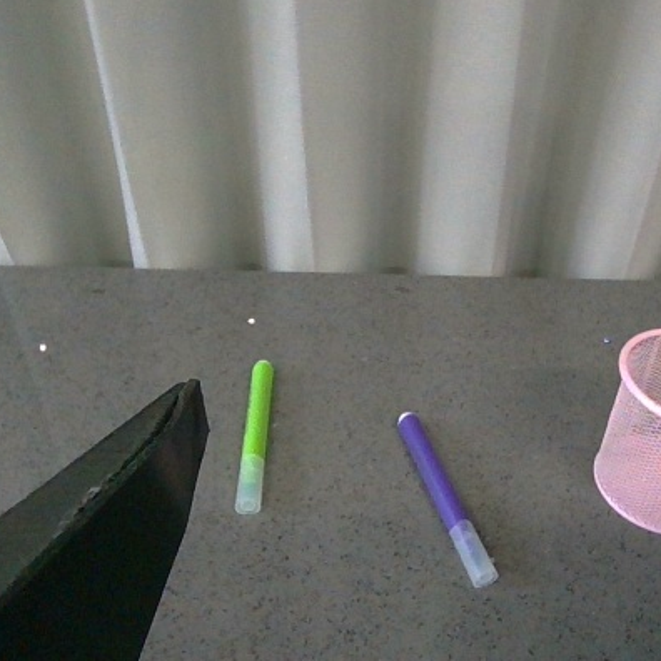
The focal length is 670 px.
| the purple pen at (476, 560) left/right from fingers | right: 3.1 cm |
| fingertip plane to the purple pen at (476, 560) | 16.6 cm |
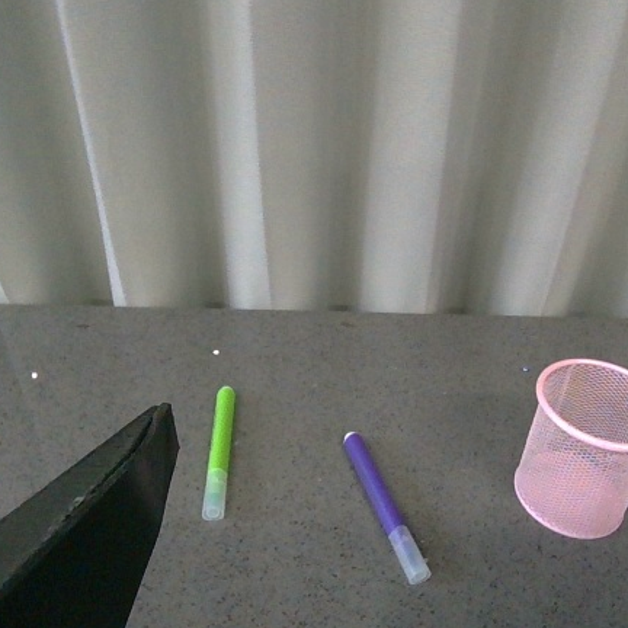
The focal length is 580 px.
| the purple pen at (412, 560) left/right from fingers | right: 3.2 cm |
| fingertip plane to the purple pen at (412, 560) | 17.1 cm |
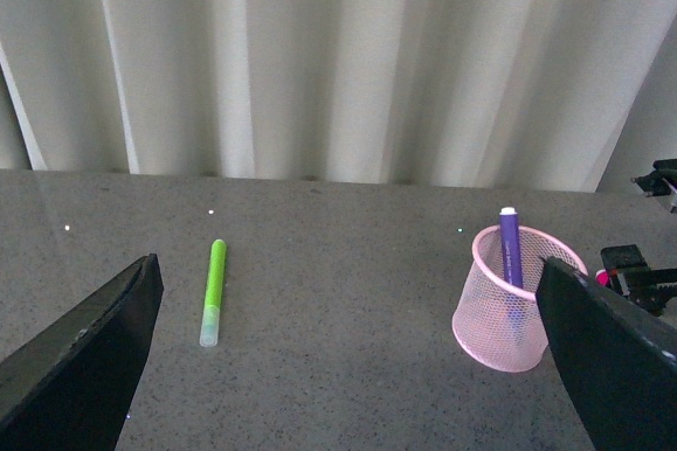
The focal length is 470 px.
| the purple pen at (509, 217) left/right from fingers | right: 17.0 cm |
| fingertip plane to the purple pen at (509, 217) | 25.1 cm |
